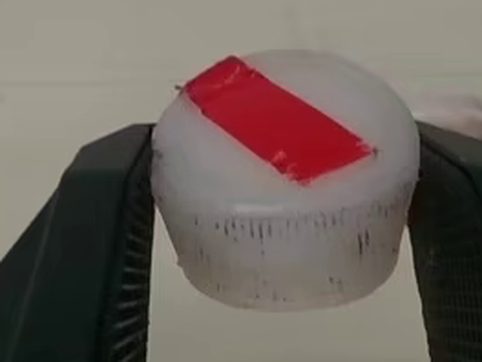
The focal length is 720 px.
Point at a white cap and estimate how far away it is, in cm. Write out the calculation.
Location: (256, 233)
Opposite edges: (152, 181), (417, 181)
Size in pixels = 417 - 152 = 265 px
Actual size ≈ 3.2 cm
Depth = focal length · actual size / size in pixels = 720 · 3.2 / 265 = 8.7 cm
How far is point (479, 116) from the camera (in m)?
0.252
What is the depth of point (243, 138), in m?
0.089
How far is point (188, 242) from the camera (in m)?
0.088
